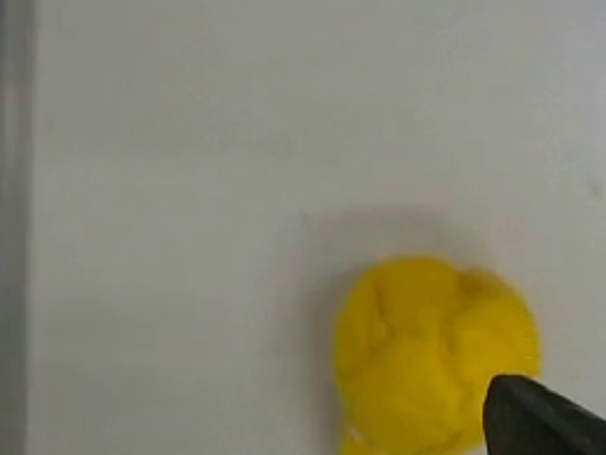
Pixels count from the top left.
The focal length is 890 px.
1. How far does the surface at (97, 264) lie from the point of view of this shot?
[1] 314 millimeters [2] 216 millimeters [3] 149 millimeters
[1] 314 millimeters
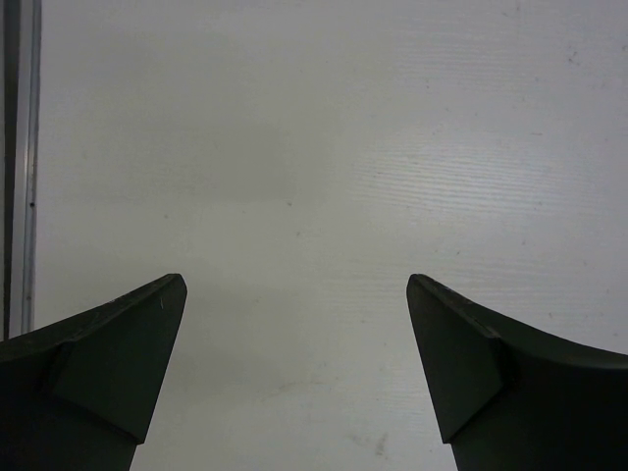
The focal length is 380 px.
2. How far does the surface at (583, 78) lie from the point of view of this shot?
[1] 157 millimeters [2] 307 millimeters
[2] 307 millimeters
